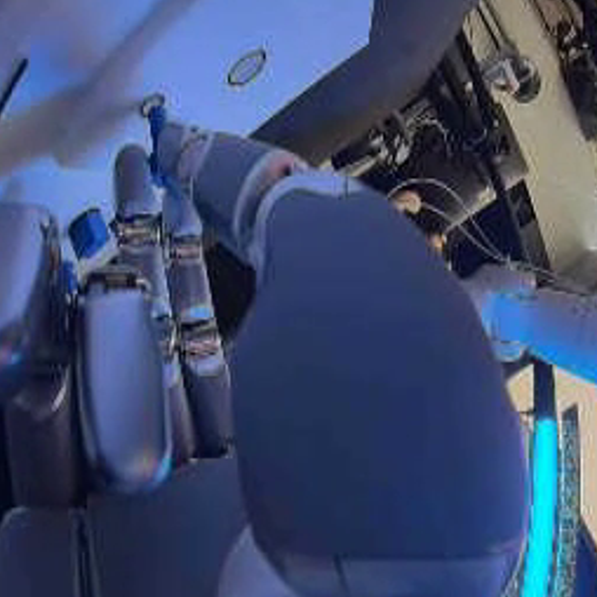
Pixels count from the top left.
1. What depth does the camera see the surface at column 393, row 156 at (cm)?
137.6 centimeters.
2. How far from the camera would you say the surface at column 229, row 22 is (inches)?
4.1 inches.
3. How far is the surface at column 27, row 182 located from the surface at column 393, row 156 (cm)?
147.4 centimeters.
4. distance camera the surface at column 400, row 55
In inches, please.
11.7 inches.
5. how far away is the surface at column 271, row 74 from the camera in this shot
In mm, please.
166 millimeters.
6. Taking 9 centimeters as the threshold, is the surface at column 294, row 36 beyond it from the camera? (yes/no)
Yes.
